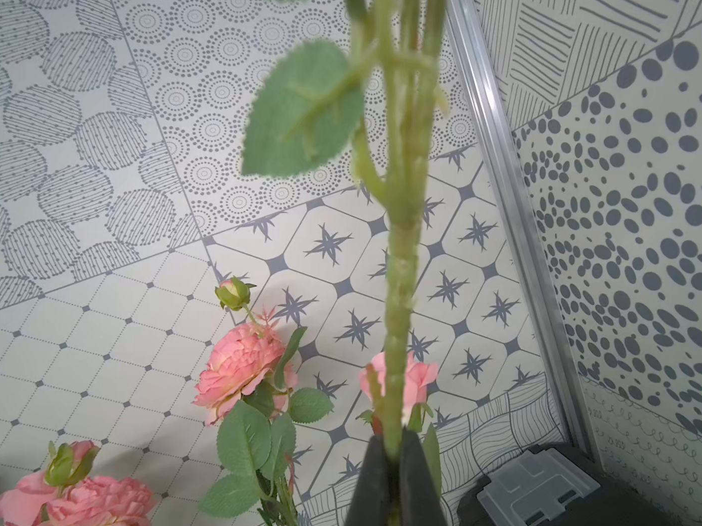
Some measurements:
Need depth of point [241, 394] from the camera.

26.6 centimetres

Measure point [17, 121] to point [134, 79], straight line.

12.2 centimetres

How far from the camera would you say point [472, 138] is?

46.1 centimetres

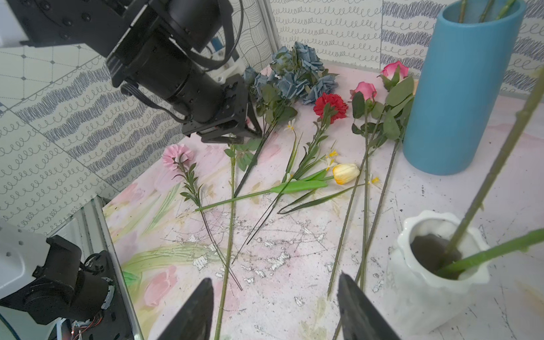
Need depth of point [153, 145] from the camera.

66.6 centimetres

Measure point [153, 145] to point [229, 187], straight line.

33.5 centimetres

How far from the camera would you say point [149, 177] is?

59.9 centimetres

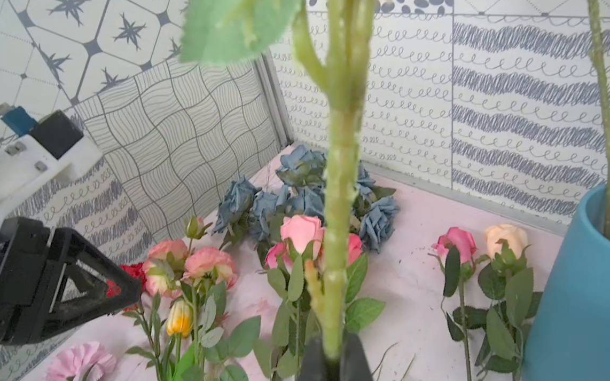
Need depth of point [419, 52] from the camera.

49.3 centimetres

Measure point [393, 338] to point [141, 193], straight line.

45.8 centimetres

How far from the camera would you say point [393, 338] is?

43.3 centimetres

